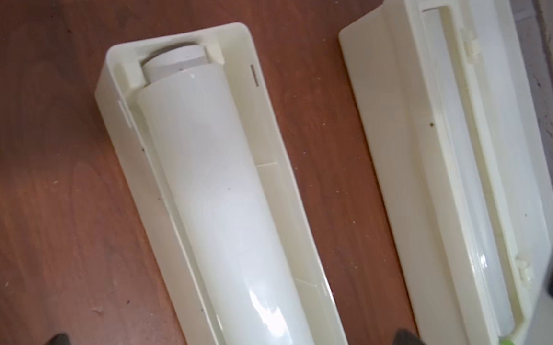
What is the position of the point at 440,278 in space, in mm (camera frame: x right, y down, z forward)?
(154, 94, 337)

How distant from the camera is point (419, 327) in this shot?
37.6 cm

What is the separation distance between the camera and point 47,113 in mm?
178

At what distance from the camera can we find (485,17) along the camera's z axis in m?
0.33

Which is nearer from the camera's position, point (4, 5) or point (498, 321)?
point (4, 5)

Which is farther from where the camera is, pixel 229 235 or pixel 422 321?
pixel 422 321

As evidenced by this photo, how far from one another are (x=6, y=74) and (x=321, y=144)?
0.25 metres

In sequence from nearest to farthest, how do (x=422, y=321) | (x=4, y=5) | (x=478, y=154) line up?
(x=4, y=5), (x=478, y=154), (x=422, y=321)

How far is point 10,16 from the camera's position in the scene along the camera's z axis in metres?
0.17

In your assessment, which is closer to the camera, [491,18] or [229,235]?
[229,235]

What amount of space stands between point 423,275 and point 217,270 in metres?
0.26

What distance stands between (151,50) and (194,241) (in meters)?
0.10

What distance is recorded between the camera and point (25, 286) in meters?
0.17

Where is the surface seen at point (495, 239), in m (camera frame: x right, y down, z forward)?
(0.208, 0.059, 0.345)

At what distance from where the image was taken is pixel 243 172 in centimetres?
17.9

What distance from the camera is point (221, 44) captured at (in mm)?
184

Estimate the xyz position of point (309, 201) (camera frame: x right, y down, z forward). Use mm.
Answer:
(28, 24, 298)

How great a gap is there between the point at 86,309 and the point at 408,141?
0.29 m

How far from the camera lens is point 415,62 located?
28.1cm

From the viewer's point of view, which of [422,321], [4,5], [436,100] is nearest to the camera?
[4,5]

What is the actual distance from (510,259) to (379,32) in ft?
0.81

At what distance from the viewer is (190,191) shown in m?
0.17

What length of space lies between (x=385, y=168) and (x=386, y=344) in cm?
16.6
